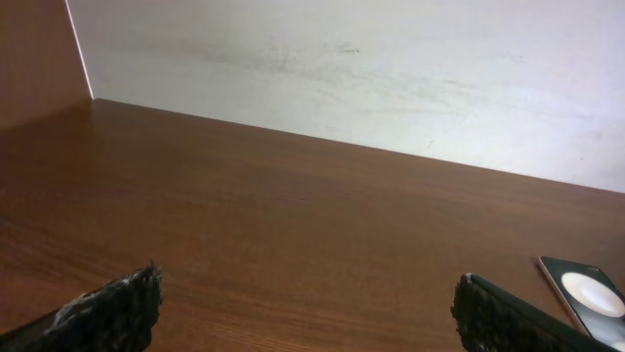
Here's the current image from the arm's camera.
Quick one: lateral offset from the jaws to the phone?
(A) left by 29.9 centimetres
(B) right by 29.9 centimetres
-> B
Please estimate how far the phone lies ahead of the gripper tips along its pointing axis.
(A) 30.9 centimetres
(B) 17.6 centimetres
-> B
